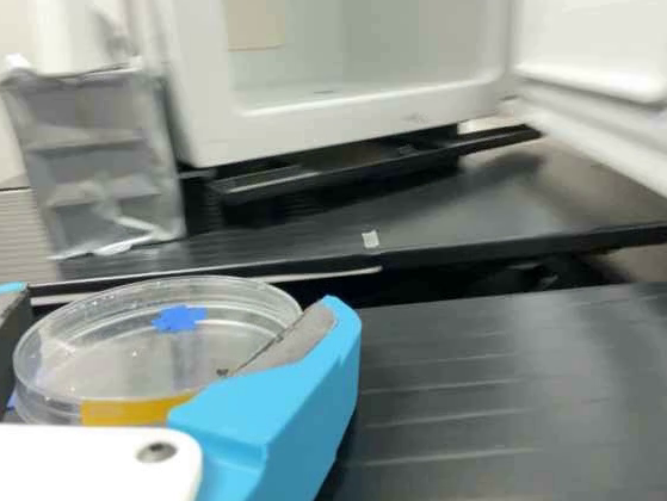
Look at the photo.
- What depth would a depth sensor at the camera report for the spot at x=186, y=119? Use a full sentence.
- The spot at x=186, y=119 lies at roughly 0.362 m from the camera.
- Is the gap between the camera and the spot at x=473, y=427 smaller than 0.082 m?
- No
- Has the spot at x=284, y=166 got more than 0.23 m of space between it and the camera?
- Yes
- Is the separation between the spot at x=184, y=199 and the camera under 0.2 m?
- No
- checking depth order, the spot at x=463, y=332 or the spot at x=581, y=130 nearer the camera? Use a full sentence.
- Between the spot at x=581, y=130 and the spot at x=463, y=332, the nearer to the camera turns out to be the spot at x=463, y=332.
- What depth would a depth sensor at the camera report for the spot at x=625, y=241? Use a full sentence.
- The camera is separated from the spot at x=625, y=241 by 0.317 m.
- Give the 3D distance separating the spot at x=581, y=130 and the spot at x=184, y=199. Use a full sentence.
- From the spot at x=581, y=130 to the spot at x=184, y=199 it is 0.310 m.
